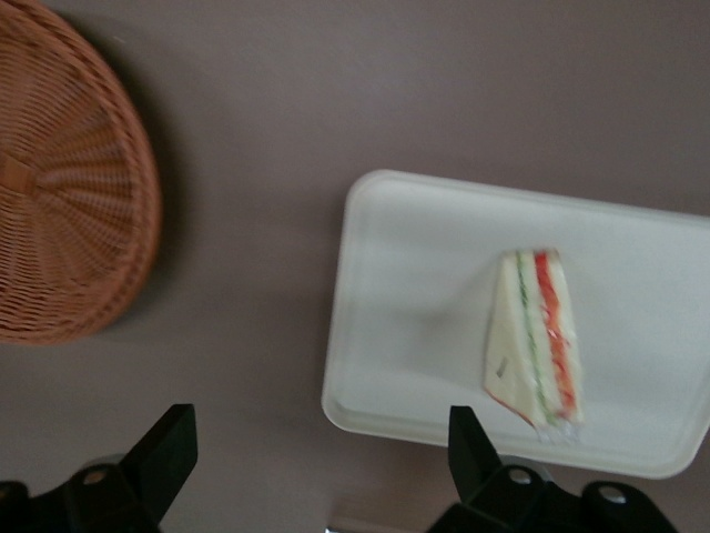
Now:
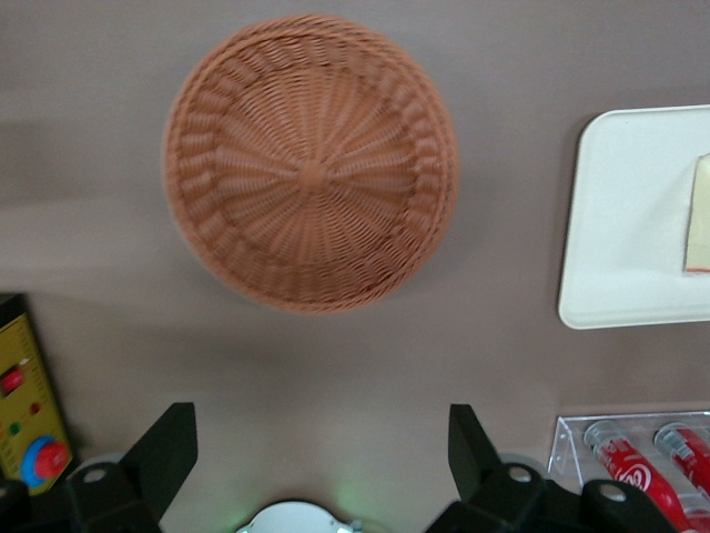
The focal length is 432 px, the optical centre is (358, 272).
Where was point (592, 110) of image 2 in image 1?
[368, 165]
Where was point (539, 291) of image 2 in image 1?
[303, 374]
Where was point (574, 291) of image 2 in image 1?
[346, 383]
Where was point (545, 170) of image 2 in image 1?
[310, 228]
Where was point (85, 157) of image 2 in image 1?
out of view
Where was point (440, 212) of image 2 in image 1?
[133, 252]
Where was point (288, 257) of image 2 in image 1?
out of view
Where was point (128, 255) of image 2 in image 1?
out of view
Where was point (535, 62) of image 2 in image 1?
[297, 92]
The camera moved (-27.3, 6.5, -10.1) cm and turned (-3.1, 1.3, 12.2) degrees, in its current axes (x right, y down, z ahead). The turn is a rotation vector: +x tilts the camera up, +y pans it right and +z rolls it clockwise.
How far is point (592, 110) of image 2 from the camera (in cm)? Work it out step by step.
Same point in image 1: (368, 165)
Lens distortion: small
With the camera's turn undone = (368, 165) rotated by (3.1, -1.3, -12.2) degrees = (333, 141)
Parallax in x = 333 - 592 = -259 px
Pixels from centre = 333 - 358 = -25 px
Depth = (focal length * move right - pixels from centre * move ahead) / parallax = (432 * (-27.3) - (-25) * (-10.1)) / (-259) = (-11793.6 - 252.5) / (-259) = -12046.1 / (-259) = 46.5 cm
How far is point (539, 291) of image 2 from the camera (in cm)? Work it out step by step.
Same point in image 1: (303, 374)
Lens distortion: small
With the camera's turn undone = (303, 374) rotated by (3.1, -1.3, -12.2) degrees = (314, 360)
Parallax in x = 314 - 539 = -225 px
Pixels from centre = 314 - 358 = -44 px
Depth = (focal length * move right - pixels from centre * move ahead) / parallax = (432 * (-27.3) - (-44) * (-10.1)) / (-225) = (-11793.6 - 444.4) / (-225) = -12238 / (-225) = 54.4 cm
